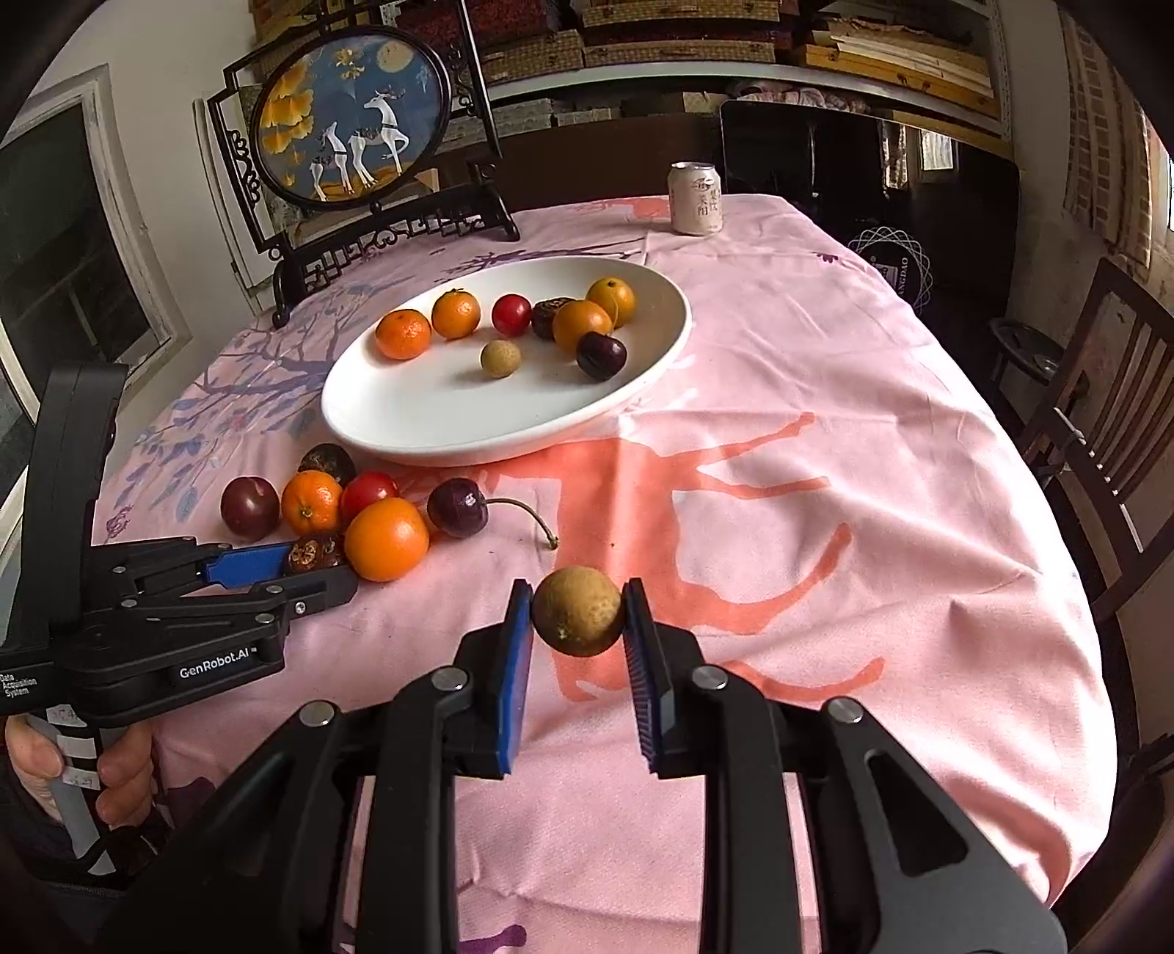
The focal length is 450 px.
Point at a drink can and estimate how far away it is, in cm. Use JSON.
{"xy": [695, 187], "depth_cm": 43.7}
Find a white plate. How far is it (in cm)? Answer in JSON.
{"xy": [434, 409], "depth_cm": 27.9}
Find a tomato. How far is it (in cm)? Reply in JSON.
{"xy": [373, 485], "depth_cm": 21.2}
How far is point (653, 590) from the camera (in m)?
0.175
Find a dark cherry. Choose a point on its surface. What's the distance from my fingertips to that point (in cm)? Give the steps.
Where the fingertips would meet: at (584, 604), depth ≈ 12.9 cm
Dark cherry: at (601, 356), depth ≈ 25.7 cm
Forward = object depth - fingertip depth = 25.7 - 12.9 = 12.8 cm
Right of the fingertips ≈ 1.1 cm
Down from the fingertips ≈ -10.8 cm
Total distance = √(forward² + right² + down²) = √(12.8² + 1.1² + (-10.8)²) = 16.8 cm
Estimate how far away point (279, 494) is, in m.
0.256
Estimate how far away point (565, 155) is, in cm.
103.3
